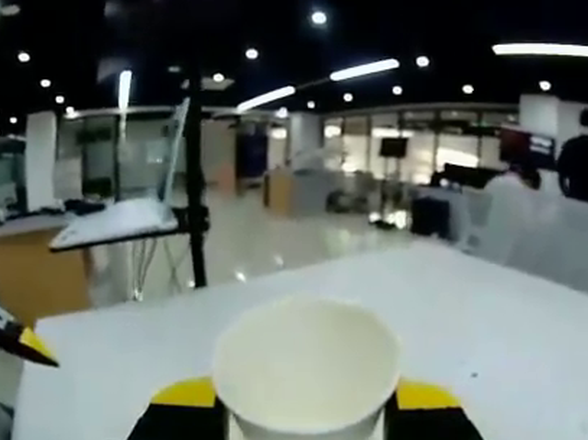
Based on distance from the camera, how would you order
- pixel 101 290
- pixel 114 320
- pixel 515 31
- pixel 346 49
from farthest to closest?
pixel 346 49 → pixel 515 31 → pixel 101 290 → pixel 114 320

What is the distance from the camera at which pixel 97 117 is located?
5100 mm

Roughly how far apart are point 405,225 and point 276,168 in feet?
7.994

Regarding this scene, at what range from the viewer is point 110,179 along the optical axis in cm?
540.6

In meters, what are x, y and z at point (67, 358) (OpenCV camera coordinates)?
(-0.353, 0.203, 0.336)

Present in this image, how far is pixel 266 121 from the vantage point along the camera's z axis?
5449 mm

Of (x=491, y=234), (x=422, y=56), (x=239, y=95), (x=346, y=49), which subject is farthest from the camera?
(x=239, y=95)

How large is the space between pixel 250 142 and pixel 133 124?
242.9 cm

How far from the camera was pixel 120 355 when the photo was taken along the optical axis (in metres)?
0.373

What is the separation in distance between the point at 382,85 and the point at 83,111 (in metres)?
6.006

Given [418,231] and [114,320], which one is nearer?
[114,320]

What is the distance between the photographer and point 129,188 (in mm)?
5441

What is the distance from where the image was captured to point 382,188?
5160mm

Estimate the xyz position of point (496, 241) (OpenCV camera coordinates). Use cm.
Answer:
(67.6, 6.0, 86.0)

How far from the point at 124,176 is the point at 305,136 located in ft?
11.883

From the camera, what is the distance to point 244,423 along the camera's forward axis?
78mm

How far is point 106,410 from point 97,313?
0.273 m

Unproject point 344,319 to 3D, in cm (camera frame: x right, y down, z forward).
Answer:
(1.9, 3.8, 11.1)

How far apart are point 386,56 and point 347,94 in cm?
136.0

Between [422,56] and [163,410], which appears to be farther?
[422,56]

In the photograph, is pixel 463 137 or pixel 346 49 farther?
pixel 463 137

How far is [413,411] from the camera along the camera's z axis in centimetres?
7.5

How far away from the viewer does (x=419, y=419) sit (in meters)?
0.070
